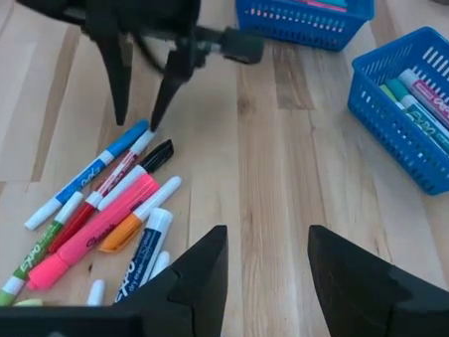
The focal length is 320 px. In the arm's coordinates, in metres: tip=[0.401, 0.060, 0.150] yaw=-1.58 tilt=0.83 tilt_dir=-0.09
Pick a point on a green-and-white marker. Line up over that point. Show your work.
Green-and-white marker: at (12, 291)
Where the gripper would land: (232, 297)
Gap right in the image ≈ -0.162 m
Gap up in the image ≈ 0.000 m
Image right, in the arm's axes = (cos(yaw), sin(yaw)) = (cos(-1.58), sin(-1.58)) = (-0.009, -1.000)
Image up, in the arm's axes = (-sin(yaw), cos(yaw)) = (1.000, -0.009)
Move = gap right * image right + gap up * image up = -0.162 * (-0.009, -1.000) + 0.000 * (1.000, -0.009) = (0.001, 0.162) m
Target = tip + move = (0.401, 0.060) + (0.001, 0.162) = (0.402, 0.222) m
Distance to move = sqrt(0.001^2 + 0.162^2) = 0.162 m
Lined up to begin with (within 0.02 m)? 0.162 >= 0.02, so no
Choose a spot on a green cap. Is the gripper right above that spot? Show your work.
Green cap: at (393, 84)
Where the gripper would land: (232, 297)
Gap right in the image ≈ 0.174 m
Gap up in the image ≈ 0.223 m
Image right, in the arm's axes = (cos(yaw), sin(yaw)) = (cos(-1.58), sin(-1.58)) = (-0.009, -1.000)
Image up, in the arm's axes = (-sin(yaw), cos(yaw)) = (1.000, -0.009)
Move = gap right * image right + gap up * image up = 0.174 * (-0.009, -1.000) + 0.223 * (1.000, -0.009) = (0.221, -0.176) m
Target = tip + move = (0.401, 0.060) + (0.221, -0.176) = (0.622, -0.116) m
Distance to move = sqrt(0.221^2 + (-0.176)^2) = 0.283 m
Lined up (within 0.02 m)? 0.283 >= 0.02, so no
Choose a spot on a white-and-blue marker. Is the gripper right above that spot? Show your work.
White-and-blue marker: at (127, 139)
Where the gripper would land: (232, 297)
Gap right in the image ≈ -0.100 m
Gap up in the image ≈ 0.136 m
Image right, in the arm's axes = (cos(yaw), sin(yaw)) = (cos(-1.58), sin(-1.58)) = (-0.009, -1.000)
Image up, in the arm's axes = (-sin(yaw), cos(yaw)) = (1.000, -0.009)
Move = gap right * image right + gap up * image up = -0.100 * (-0.009, -1.000) + 0.136 * (1.000, -0.009) = (0.137, 0.099) m
Target = tip + move = (0.401, 0.060) + (0.137, 0.099) = (0.538, 0.159) m
Distance to move = sqrt(0.137^2 + 0.099^2) = 0.169 m
Lined up (within 0.02 m)? 0.169 >= 0.02, so no
